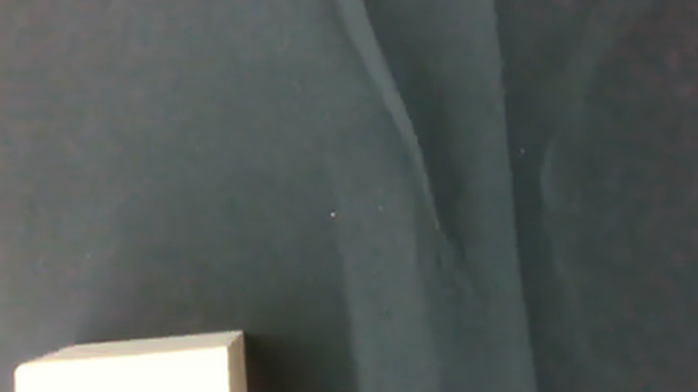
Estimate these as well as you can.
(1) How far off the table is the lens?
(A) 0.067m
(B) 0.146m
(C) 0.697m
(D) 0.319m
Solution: D
